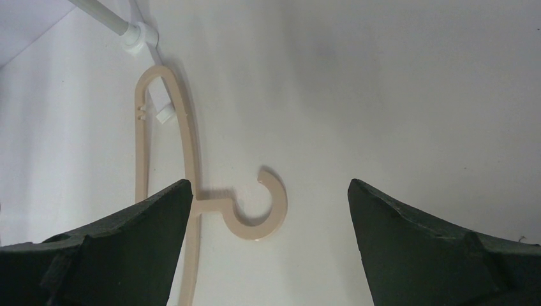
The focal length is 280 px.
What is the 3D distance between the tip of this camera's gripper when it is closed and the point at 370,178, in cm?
15.5

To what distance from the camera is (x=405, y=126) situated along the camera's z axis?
0.267 metres

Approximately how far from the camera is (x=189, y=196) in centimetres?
14.5

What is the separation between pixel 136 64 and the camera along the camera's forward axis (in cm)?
47.0

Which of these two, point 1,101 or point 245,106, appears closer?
point 245,106

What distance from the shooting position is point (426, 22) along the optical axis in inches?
11.07

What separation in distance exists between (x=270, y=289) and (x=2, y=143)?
2.375 ft

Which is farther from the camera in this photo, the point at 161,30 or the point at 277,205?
the point at 161,30

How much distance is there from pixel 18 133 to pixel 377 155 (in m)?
0.748

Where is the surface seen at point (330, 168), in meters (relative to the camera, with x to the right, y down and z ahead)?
(0.060, 0.016, 0.288)

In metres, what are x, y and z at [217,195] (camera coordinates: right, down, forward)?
(-0.069, 0.052, 0.339)

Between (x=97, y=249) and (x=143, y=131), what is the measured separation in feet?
1.265

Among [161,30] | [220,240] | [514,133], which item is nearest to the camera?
[514,133]

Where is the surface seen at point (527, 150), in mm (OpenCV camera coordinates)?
(210, -2, 224)

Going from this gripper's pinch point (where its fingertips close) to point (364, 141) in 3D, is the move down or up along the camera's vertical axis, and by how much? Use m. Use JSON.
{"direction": "up", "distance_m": 0.028}

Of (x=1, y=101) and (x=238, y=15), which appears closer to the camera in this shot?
(x=238, y=15)

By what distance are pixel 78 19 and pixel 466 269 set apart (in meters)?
0.780

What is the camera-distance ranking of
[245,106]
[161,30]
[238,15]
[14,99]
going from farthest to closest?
[14,99], [161,30], [238,15], [245,106]

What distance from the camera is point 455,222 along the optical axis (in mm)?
233

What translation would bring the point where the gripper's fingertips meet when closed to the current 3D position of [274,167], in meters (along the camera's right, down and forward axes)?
(0.004, 0.000, 0.166)

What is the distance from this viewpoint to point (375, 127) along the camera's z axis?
0.278m

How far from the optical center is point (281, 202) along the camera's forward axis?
0.300m

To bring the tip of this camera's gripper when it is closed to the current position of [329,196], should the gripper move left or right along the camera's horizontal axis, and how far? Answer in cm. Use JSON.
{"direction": "right", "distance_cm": 6.0}

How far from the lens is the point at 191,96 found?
39.6cm

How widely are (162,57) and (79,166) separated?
242 millimetres

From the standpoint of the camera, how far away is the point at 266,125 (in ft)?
1.091

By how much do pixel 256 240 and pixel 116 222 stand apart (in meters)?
0.231
